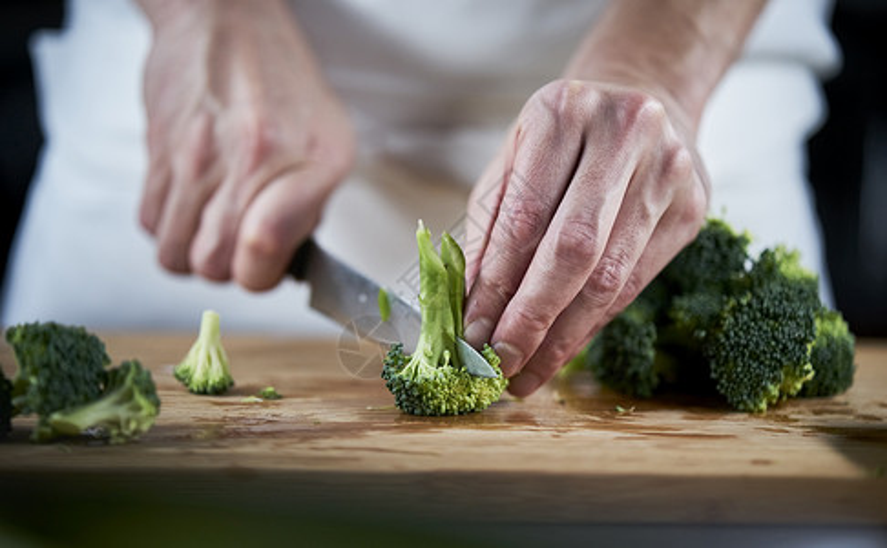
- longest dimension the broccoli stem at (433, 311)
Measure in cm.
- 6 centimeters
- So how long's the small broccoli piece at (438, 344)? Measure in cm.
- 8 centimeters
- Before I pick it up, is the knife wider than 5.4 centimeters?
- nope
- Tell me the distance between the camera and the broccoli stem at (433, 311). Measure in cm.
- 67 centimeters
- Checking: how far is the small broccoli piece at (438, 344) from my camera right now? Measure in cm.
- 67 centimeters
